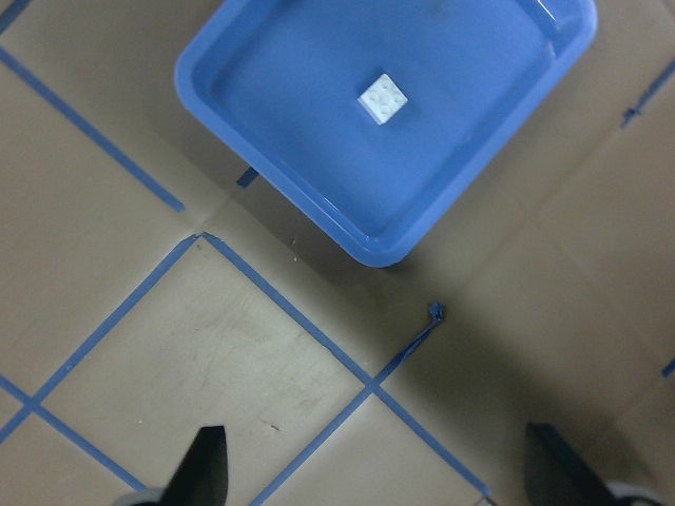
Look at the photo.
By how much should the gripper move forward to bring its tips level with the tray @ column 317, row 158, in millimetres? 329
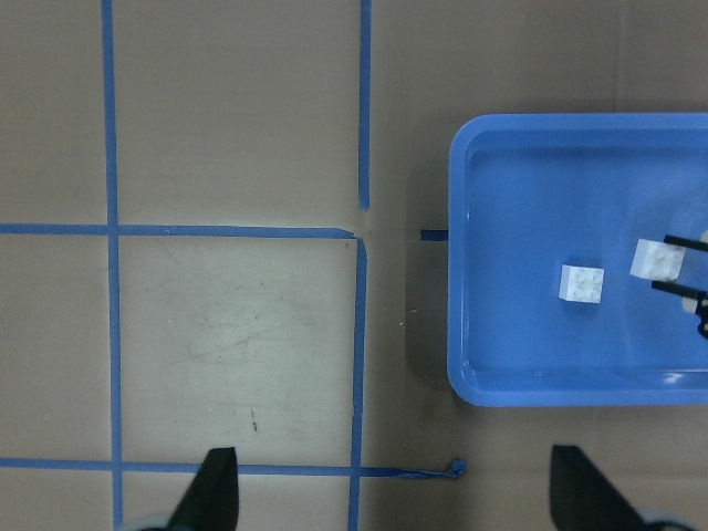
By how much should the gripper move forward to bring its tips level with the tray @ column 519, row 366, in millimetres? 343
